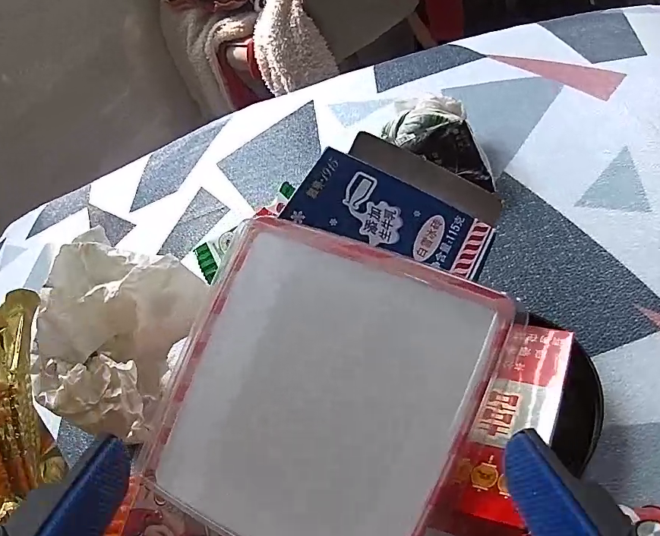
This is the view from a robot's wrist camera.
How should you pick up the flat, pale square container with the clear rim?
Grip opposite edges gently; keep it level.

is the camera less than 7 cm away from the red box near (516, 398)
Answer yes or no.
no

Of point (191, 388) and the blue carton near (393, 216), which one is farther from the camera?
Looks like the blue carton near (393, 216).

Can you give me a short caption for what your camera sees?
Packages and crumpled paper sit piled on a table with a geometric-patterned cover.

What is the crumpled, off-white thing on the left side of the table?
It looks like a wad of crumpled paper or tissue.

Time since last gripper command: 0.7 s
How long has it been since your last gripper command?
It has been 0.7 s since my last gripper command.

